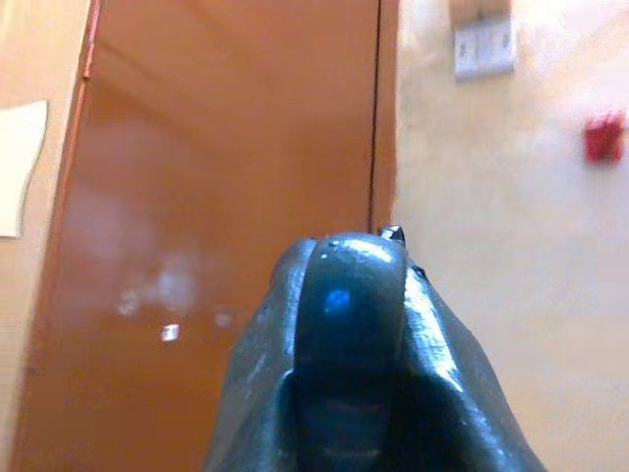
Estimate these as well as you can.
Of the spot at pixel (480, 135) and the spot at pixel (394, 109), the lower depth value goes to the spot at pixel (480, 135).
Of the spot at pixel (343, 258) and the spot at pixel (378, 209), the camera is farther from the spot at pixel (378, 209).
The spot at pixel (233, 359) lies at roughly 7 cm from the camera.
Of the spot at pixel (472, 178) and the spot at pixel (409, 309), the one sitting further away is the spot at pixel (472, 178).
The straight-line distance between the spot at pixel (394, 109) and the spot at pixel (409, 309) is 70 cm.
